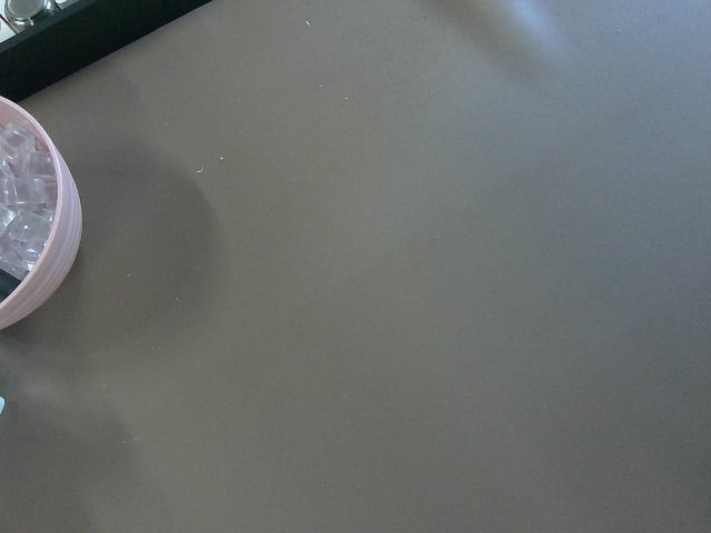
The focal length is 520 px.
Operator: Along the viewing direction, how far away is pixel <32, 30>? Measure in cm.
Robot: 46.2
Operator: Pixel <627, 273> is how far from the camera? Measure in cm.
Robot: 45.0
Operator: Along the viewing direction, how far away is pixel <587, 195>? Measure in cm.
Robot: 46.8
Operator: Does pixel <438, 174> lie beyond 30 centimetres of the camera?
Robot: yes
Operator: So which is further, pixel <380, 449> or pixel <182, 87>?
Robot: pixel <182, 87>
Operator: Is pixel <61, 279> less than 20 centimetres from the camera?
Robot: no
